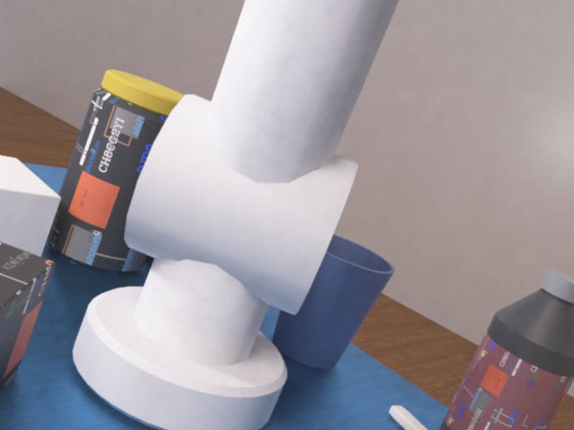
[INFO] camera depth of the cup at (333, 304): 0.555 metres
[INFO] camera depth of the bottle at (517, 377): 0.492 metres
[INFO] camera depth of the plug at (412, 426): 0.524 metres
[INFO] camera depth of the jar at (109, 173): 0.566 metres
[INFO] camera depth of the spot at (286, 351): 0.577 metres
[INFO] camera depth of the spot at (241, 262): 0.402 metres
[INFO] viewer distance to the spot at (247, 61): 0.378 metres
